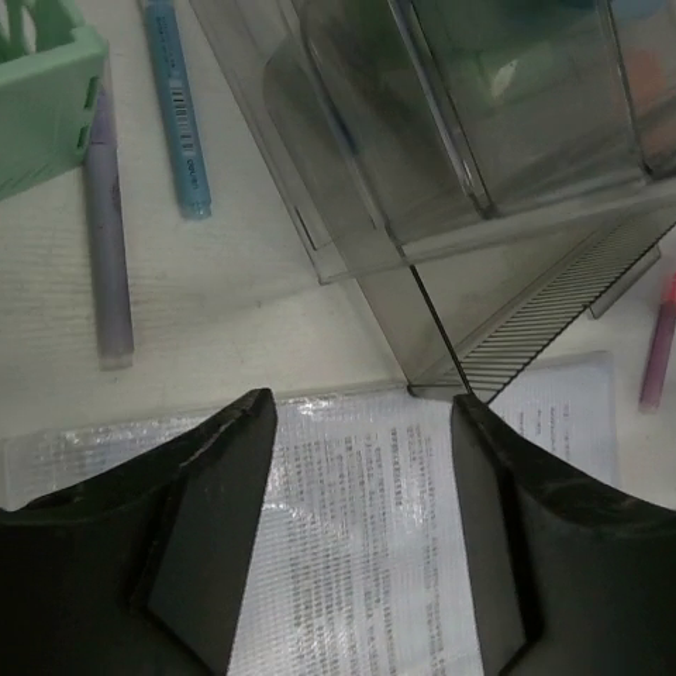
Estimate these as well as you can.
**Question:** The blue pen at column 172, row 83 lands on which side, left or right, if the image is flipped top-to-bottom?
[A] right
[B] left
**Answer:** [B] left

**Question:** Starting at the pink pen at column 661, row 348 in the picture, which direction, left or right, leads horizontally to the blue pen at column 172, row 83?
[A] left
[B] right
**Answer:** [A] left

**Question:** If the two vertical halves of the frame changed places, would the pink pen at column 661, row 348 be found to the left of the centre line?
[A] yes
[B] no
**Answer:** [A] yes

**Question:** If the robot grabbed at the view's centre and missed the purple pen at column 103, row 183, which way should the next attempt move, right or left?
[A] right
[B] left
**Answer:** [B] left

